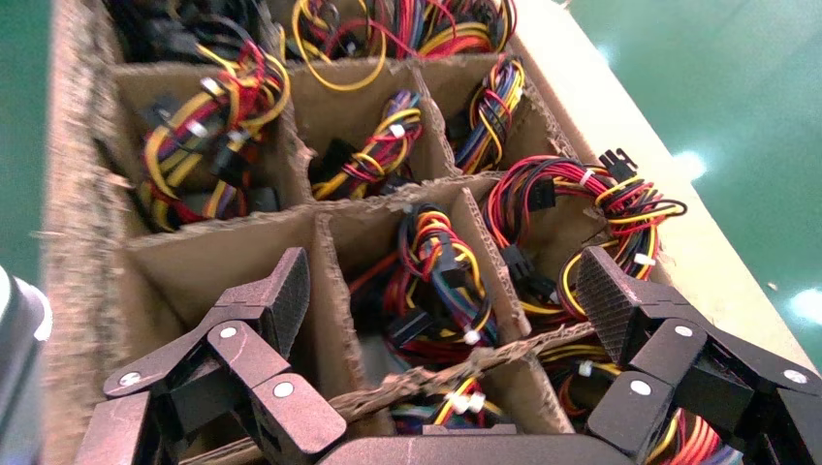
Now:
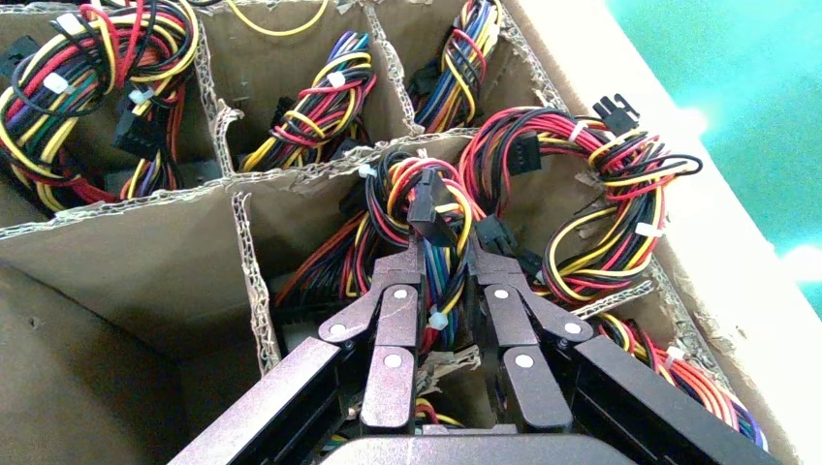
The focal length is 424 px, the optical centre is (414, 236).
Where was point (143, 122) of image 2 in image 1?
[238, 156]
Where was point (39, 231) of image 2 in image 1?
[173, 240]
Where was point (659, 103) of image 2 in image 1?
[656, 152]
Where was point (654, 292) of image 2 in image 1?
hidden
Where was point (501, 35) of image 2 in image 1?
[522, 93]
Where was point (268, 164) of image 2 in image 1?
[338, 194]
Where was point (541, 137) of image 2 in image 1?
[556, 180]
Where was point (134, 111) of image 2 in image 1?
[231, 148]
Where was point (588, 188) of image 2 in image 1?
[594, 221]
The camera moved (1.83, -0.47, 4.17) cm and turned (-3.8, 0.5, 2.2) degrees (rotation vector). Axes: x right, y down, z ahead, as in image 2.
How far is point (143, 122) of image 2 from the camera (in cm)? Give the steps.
In image 1: (238, 156)
Lens distortion: small
Corrected for the turn = (238, 156) rotated by (3.8, -0.5, -2.2) degrees = (228, 133)
Parallax in x = 228 - 143 = 85 px
Pixels from centre = 228 - 414 = -186 px
Depth = (focal length × move right - pixels from centre × move ahead) / parallax = (424 × 1.83 - (-186) × 4.17) / 85 = (775.92 - (-775.62)) / 85 = 1551.54 / 85 = 18.3 cm
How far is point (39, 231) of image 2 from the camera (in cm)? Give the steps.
In image 1: (173, 240)
Lens distortion: small
Corrected for the turn = (173, 240) rotated by (3.8, -0.5, -2.2) degrees = (168, 221)
Parallax in x = 168 - 39 = 129 px
Pixels from centre = 168 - 414 = -246 px
Depth = (focal length × move right - pixels from centre × move ahead) / parallax = (424 × 1.83 - (-246) × 4.17) / 129 = (775.92 - (-1025.82)) / 129 = 1801.74 / 129 = 14.0 cm
